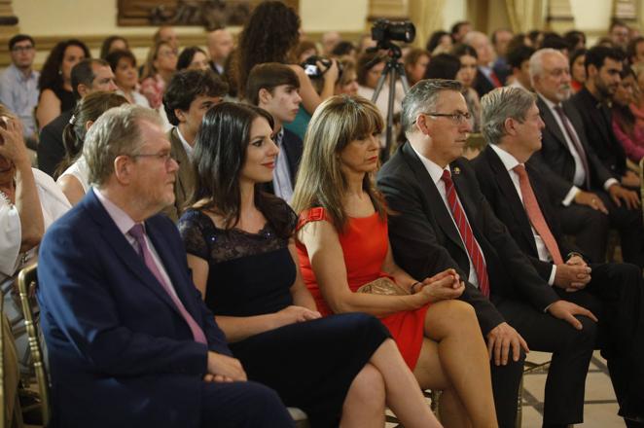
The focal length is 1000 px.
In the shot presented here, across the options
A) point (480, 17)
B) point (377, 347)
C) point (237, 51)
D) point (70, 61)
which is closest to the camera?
point (377, 347)

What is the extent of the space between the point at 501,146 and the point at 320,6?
21.7ft

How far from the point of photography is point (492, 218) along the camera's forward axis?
346cm

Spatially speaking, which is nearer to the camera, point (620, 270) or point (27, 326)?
point (27, 326)

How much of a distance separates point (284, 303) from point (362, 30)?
780 cm

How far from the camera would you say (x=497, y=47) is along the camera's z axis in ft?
33.2

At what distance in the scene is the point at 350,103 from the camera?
300 centimetres

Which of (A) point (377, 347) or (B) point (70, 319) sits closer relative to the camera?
(B) point (70, 319)

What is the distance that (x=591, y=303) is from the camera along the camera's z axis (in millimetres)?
3531

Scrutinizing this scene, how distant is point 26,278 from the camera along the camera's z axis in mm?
2346

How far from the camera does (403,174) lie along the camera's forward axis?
323 cm

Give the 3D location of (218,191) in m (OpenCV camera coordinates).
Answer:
(-0.29, -0.06, 2.75)

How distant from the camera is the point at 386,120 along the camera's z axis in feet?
18.1

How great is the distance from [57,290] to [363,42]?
6.60 metres

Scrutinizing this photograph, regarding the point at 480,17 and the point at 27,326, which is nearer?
the point at 27,326

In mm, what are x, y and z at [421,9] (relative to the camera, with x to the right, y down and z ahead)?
(1043, -2143, 10453)

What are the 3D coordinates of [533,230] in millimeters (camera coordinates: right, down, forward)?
(776, 59, 3664)

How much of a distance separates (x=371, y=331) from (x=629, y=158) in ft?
11.4

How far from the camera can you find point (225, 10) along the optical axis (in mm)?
9188

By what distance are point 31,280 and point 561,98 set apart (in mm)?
3493

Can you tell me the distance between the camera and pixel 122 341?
220cm

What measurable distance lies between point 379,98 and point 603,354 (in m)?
2.99

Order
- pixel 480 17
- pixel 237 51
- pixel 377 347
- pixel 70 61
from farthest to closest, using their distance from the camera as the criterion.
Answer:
pixel 480 17 → pixel 70 61 → pixel 237 51 → pixel 377 347
